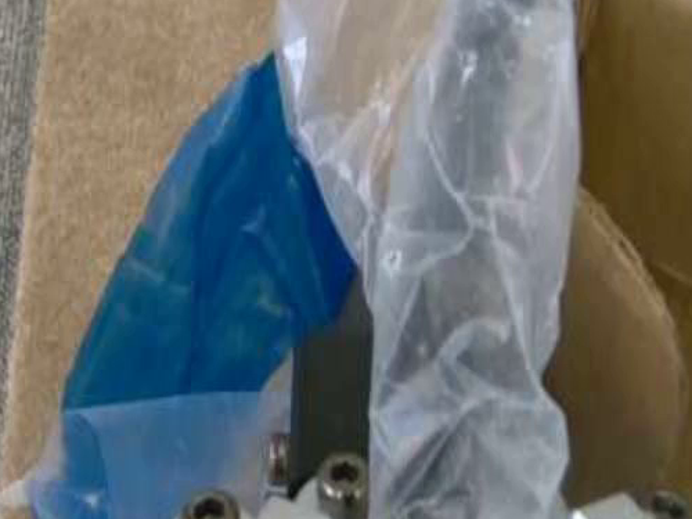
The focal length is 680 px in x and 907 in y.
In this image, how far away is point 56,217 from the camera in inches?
16.40

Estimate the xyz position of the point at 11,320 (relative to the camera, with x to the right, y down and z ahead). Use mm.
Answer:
(-200, 27, 395)

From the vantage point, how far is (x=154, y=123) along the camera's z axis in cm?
45.1

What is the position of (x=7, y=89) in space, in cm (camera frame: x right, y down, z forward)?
(-22.5, -8.4, 44.6)

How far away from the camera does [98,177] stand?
0.431m

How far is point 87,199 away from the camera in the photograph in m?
0.424

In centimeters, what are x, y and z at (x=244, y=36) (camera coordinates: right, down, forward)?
(-7.3, -11.8, 48.7)

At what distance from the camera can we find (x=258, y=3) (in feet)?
1.640

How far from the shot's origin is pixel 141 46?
470 mm

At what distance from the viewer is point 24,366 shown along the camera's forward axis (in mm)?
382

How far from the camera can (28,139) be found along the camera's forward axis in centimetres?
43.6

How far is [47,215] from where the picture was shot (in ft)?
1.363
